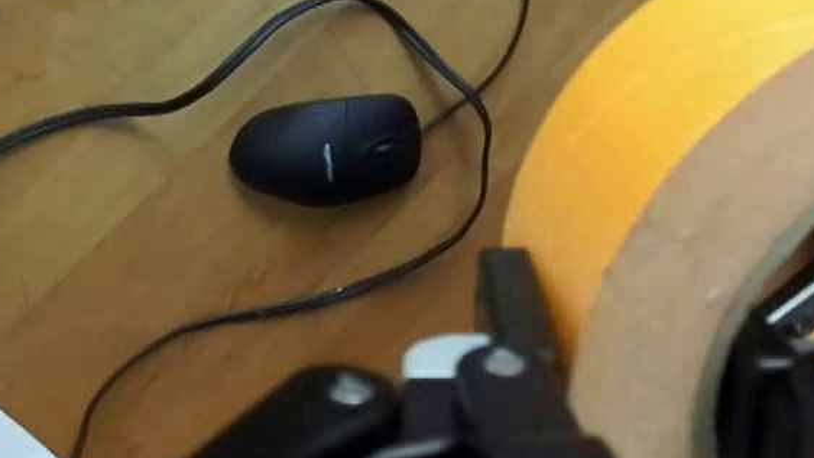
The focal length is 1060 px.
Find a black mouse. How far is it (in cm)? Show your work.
Position in the image: (326, 152)
Endpoints: (229, 162), (421, 142)
Size in pixels = √((421 - 229)² + (162 - 142)²) = 193 px
Real size ≈ 10.9 cm
Depth = focal length · real size / size in pixels = 1060 · 10.9 / 193 = 59.9 cm
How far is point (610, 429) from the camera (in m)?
0.137
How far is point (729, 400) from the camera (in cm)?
13.6
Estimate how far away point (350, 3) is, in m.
0.583
